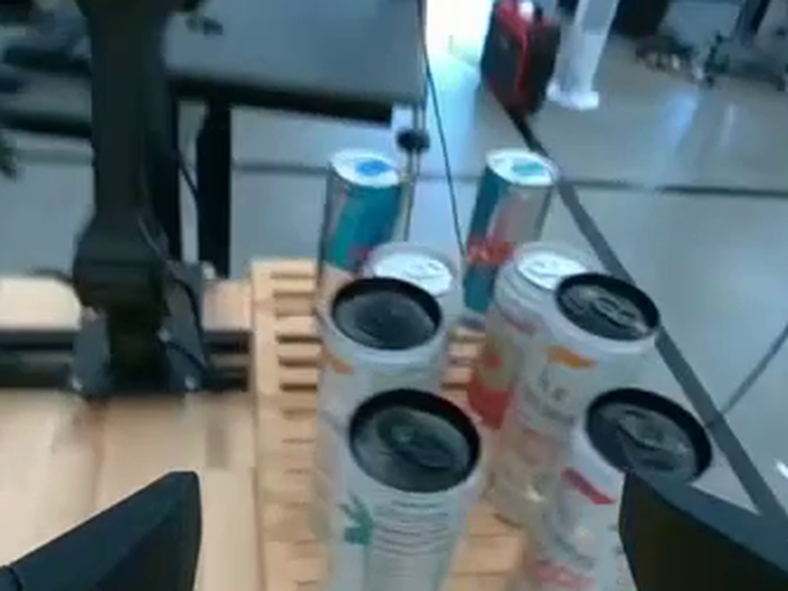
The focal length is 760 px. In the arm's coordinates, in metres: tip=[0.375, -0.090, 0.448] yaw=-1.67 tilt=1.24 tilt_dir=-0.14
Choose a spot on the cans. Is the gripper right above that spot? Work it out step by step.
Cans: at (402, 493)
Where the gripper would land: below the picture
Error right in the picture ≈ 0.026 m
Error up in the picture ≈ 0.113 m
Picture right, in the arm's axes = (cos(yaw), sin(yaw)) = (cos(-1.67), sin(-1.67)) = (-0.099, -0.995)
Picture up, in the arm's axes = (-sin(yaw), cos(yaw)) = (0.995, -0.099)
Move = error right × picture right + error up × picture up = 0.026 × (-0.099, -0.995) + 0.113 × (0.995, -0.099) = (0.110, -0.037) m
Goal = tip + move = (0.375, -0.090) + (0.110, -0.037) = (0.485, -0.127) m
Distance to move = √(0.110² + (-0.037)²) = 0.116 m
Lined up (within 0.02 m)? 0.116 ≥ 0.02, so no
